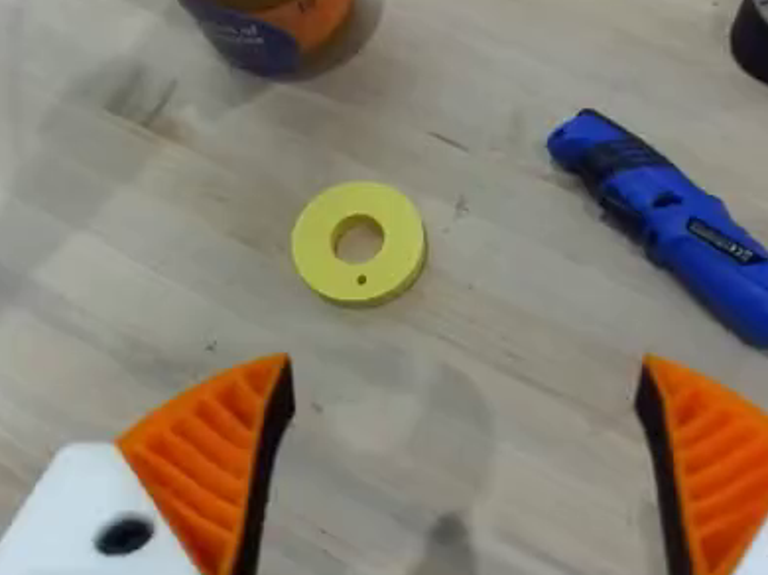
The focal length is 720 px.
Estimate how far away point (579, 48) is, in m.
0.537
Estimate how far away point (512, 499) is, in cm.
43.5
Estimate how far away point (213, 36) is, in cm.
50.9
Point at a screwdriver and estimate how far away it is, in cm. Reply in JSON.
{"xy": [749, 288], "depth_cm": 41.9}
